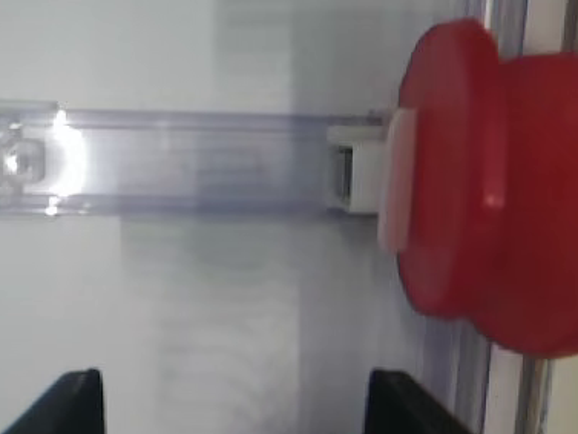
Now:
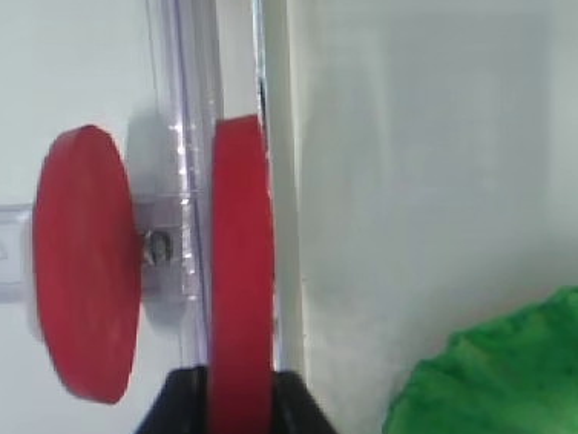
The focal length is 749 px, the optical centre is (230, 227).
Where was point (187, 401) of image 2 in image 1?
on the gripper
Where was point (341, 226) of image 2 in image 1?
out of view
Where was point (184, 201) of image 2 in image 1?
hidden
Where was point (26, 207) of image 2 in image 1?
[297, 118]
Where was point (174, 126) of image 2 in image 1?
hidden
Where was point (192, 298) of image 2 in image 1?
hidden
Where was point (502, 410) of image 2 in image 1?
out of view
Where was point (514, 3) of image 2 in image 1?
out of view
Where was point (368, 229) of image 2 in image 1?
out of view
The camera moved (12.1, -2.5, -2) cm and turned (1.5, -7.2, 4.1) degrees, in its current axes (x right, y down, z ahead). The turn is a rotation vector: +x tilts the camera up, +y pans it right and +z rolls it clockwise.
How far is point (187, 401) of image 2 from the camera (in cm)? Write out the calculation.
Match in image 1: it moves with the camera, so can't triangulate
Depth ≈ 10.3 cm
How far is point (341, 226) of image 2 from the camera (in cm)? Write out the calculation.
Match in image 1: out of view, so can't triangulate
Depth ≈ 25.5 cm
